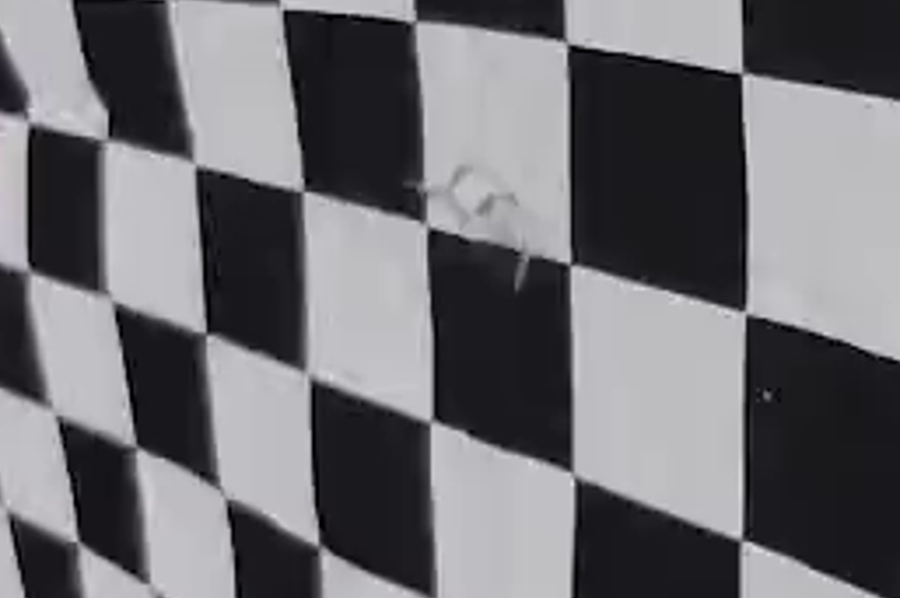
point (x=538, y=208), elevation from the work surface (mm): 0
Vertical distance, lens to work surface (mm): 112
